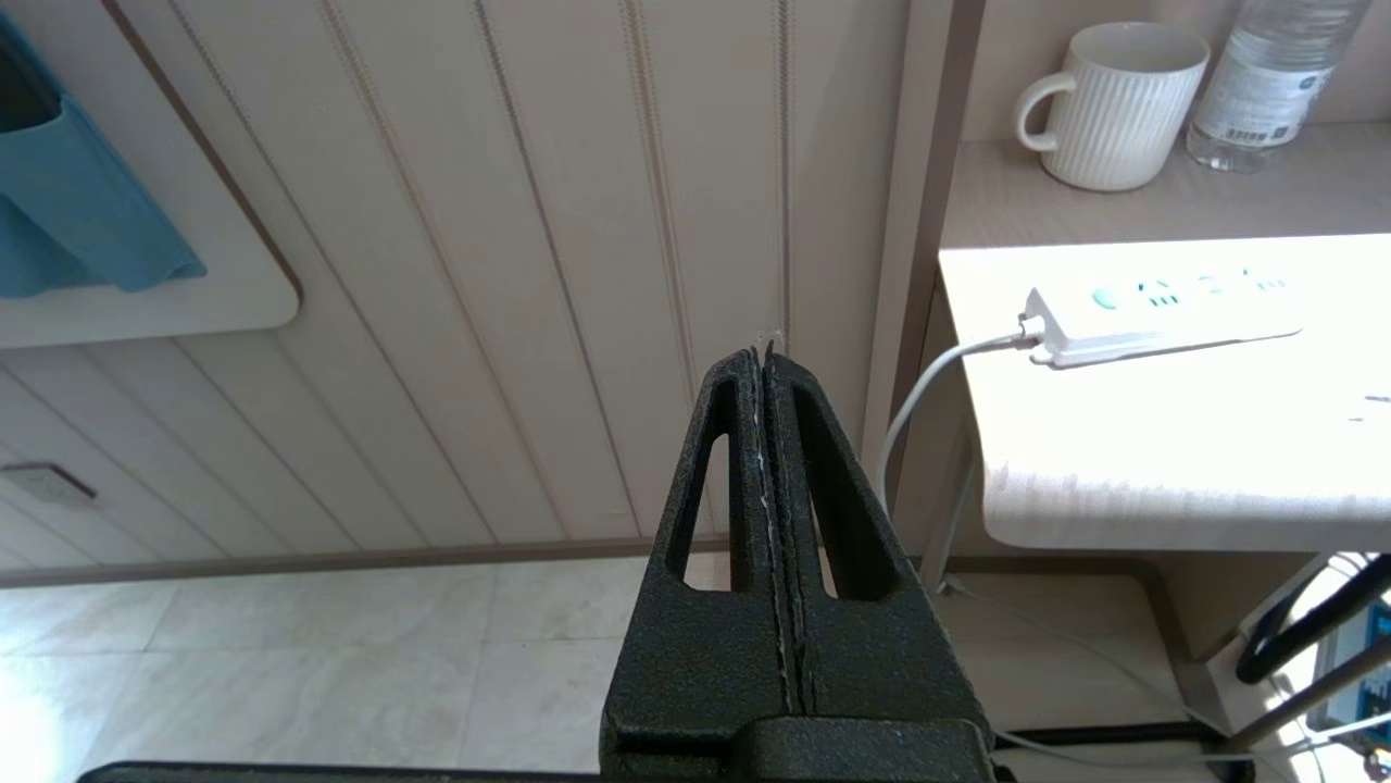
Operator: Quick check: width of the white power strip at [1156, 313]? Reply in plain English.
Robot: To grasp the white power strip at [1156, 313], the gripper must open about 1.8 inches.
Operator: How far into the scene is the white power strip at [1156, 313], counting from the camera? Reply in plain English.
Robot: The camera sees the white power strip at [1156, 313] at a depth of 16.2 inches.
